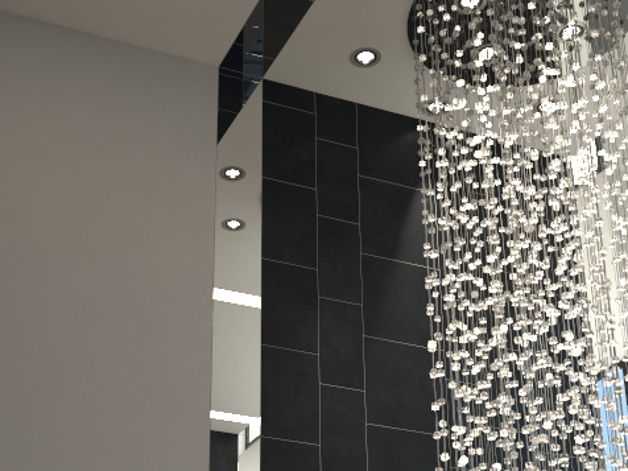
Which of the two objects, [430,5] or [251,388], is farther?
[430,5]

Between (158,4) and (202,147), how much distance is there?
85cm

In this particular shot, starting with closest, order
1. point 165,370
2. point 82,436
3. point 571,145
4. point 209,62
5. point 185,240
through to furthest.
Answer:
point 82,436 < point 165,370 < point 185,240 < point 209,62 < point 571,145

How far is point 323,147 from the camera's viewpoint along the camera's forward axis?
736 cm

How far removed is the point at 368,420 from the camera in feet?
21.5

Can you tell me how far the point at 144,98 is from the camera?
6929mm

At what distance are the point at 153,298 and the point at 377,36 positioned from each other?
6.97 feet

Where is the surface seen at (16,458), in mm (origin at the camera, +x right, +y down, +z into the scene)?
(-1496, 1113, 5534)

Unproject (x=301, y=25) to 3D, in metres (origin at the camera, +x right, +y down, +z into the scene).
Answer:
(-0.09, -1.22, 7.00)

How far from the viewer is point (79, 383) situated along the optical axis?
5878 mm

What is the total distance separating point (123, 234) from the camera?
6426mm

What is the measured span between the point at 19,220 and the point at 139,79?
4.23ft

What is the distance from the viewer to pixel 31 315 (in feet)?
19.5

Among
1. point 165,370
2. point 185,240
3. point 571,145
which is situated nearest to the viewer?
point 165,370

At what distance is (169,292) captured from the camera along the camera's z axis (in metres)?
6.38

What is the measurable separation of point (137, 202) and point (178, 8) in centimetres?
116

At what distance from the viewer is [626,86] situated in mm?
6149

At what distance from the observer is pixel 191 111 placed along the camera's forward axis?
7.04 metres

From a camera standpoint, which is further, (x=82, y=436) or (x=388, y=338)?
(x=388, y=338)

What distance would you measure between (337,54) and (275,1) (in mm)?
610

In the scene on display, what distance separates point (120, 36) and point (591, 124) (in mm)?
3176

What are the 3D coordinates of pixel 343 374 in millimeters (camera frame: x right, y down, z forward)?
(171, 808, 6637)
